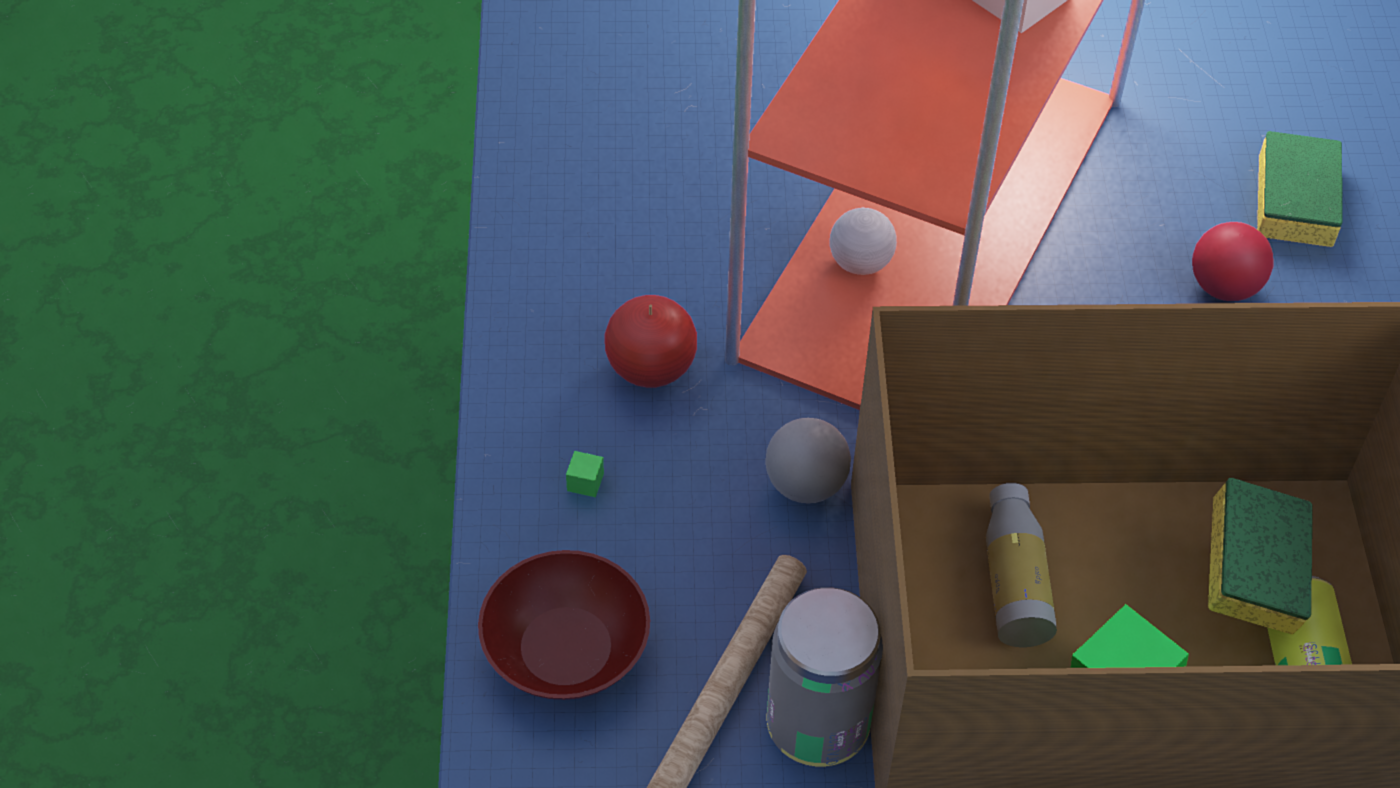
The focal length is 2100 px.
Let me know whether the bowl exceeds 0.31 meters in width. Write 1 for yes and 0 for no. 0
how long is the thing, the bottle approx. 0.13 meters
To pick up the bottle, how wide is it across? approx. 0.04 meters
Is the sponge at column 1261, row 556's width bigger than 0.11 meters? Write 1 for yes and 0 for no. 0
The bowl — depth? approx. 1.58 meters
